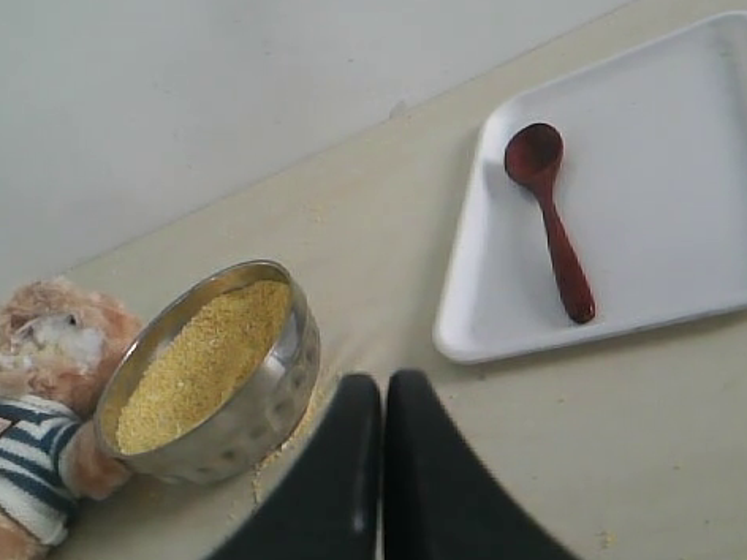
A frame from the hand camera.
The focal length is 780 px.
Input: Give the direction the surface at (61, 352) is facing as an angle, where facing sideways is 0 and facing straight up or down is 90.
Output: 37°.
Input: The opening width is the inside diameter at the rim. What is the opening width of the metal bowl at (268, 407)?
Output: 13.2cm.
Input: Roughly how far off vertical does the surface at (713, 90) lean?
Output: 89°.
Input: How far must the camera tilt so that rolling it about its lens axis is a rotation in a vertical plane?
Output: 31°.
